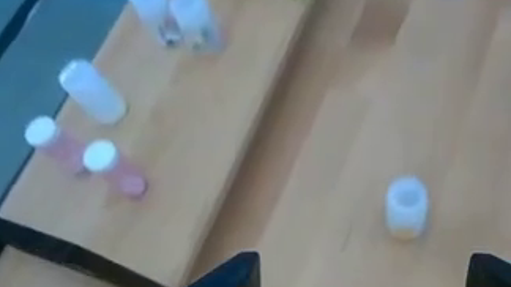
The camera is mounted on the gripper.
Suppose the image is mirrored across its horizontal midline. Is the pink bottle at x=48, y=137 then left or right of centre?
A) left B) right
A
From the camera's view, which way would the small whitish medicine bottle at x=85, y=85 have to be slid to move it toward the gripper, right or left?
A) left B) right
B
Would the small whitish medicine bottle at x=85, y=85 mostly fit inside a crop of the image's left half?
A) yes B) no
A
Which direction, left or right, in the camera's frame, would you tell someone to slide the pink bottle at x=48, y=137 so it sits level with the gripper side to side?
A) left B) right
B
